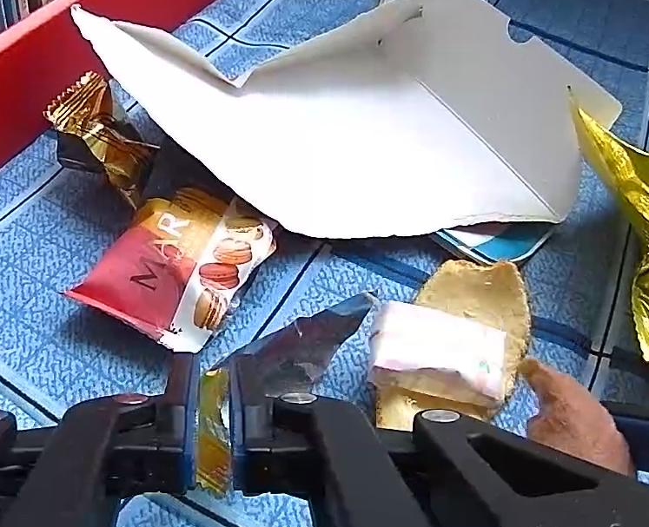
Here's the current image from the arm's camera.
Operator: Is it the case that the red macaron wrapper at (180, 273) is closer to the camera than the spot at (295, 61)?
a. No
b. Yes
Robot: b. Yes
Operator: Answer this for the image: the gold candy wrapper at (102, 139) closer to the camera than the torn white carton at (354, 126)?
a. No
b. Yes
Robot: b. Yes
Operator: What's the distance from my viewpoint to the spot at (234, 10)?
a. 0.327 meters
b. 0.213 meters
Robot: a. 0.327 meters
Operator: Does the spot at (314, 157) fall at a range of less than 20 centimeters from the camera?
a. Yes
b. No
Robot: b. No
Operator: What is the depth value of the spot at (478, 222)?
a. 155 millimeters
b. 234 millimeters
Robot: b. 234 millimeters
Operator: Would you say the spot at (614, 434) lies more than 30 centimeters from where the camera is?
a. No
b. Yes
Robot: a. No
